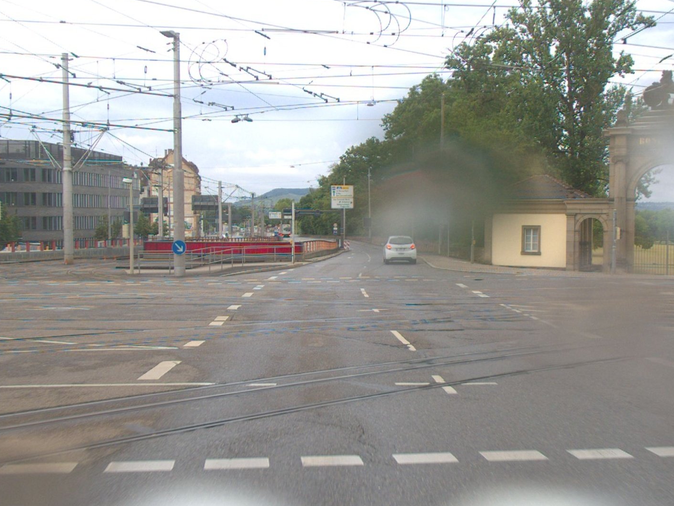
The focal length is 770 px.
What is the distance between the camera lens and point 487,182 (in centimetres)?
5350

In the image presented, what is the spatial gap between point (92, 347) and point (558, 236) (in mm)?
40066

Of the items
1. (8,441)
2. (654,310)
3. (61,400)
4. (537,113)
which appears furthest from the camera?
(537,113)

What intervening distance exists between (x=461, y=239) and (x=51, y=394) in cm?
5449

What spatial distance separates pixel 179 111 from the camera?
32317 millimetres

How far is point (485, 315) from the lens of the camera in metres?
16.5

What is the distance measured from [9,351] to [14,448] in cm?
603

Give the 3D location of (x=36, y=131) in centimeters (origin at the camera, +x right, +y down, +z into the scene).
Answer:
(-1777, -685, 4612)

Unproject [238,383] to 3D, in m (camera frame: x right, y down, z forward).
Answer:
(-1.08, 1.37, 8.50)

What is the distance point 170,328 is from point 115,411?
708cm

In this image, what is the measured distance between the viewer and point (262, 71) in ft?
63.8

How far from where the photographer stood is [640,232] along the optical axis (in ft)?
141

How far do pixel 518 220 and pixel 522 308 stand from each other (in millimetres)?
31835

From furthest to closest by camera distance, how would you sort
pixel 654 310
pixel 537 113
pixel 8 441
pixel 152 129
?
pixel 537 113 > pixel 152 129 > pixel 654 310 > pixel 8 441

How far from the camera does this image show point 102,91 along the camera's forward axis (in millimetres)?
30154

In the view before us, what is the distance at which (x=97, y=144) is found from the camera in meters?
46.8

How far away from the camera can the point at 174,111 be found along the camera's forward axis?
106ft

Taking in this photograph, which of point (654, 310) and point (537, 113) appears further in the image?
point (537, 113)

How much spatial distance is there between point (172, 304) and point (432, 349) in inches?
372

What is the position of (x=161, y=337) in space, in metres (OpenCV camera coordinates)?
(-2.95, 1.35, 13.06)

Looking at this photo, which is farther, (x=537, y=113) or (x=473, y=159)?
(x=537, y=113)

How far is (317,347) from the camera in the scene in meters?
11.4

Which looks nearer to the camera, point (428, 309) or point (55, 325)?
point (55, 325)
